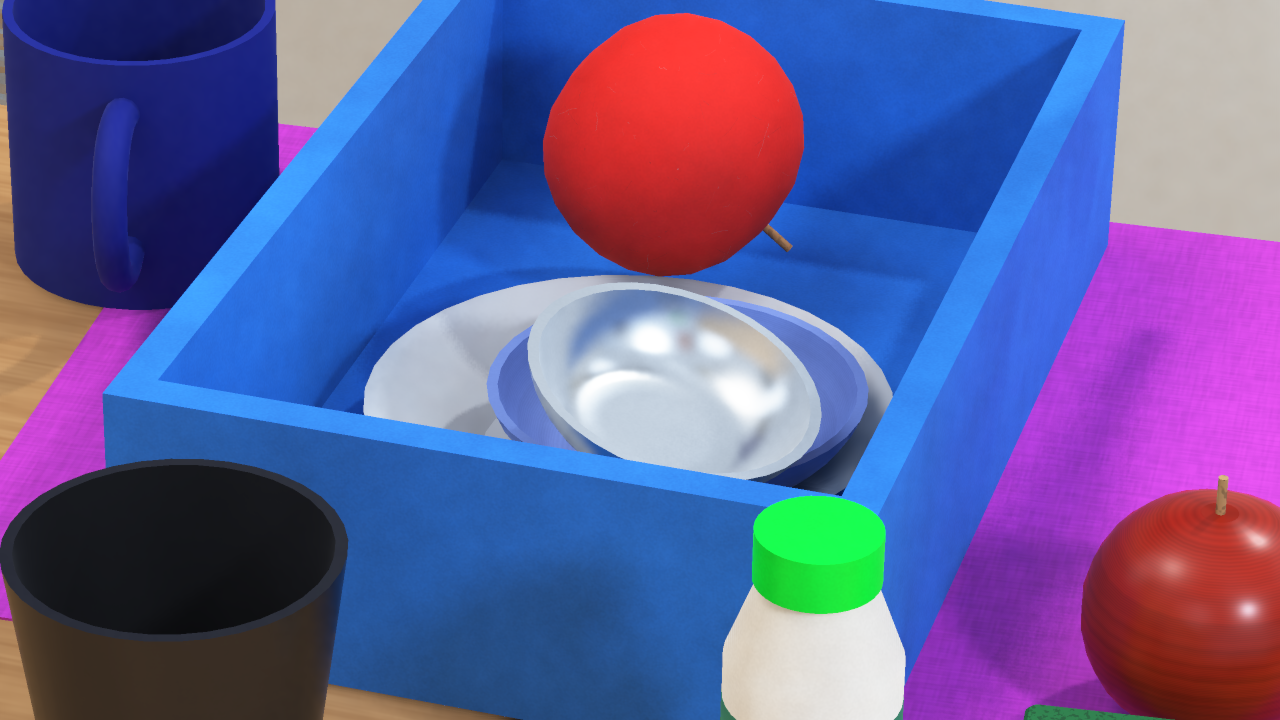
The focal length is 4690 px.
The image puts the bowl @ (672,382) at a depth of 1.25 m.
The real-world distance between the bottle @ (815,620) and the bowl @ (672,382) is approximately 0.20 m.
In the comparison between the mug @ (136,139) and the bottle @ (815,620), the closer to the camera is the bottle.
Point (925,429) appears at a camera distance of 1.18 m.
The image puts point (715,162) at a depth of 1.31 m.
Measured point to point, the mug @ (136,139) and point (1043,629) are 0.31 m apart.
Point (940,226) appears at a camera distance of 1.42 m.
The camera's distance to point (1201,521) comes out to 1.16 m.
